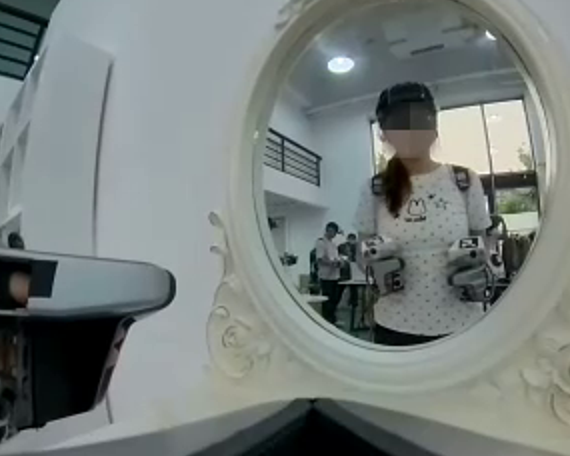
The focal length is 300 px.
Operator: Is distance camera to the spot at pixel (x=421, y=405) smaller than 70 centimetres? Yes or no?
Robot: yes
Operator: Is distance camera to the spot at pixel (x=389, y=375) smaller than 24 centimetres? Yes or no?
Robot: no
Operator: Is distance camera to the spot at pixel (x=487, y=307) smaller than 10 centimetres? Yes or no?
Robot: no
Operator: Is distance camera to the spot at pixel (x=163, y=343) smaller than 40 centimetres? Yes or no?
Robot: no
Operator: Is distance camera to the spot at pixel (x=259, y=317) smaller than 72 centimetres? Yes or no?
Robot: yes
Operator: Is distance camera to the spot at pixel (x=137, y=401) smaller than 200 centimetres? Yes or no?
Robot: yes
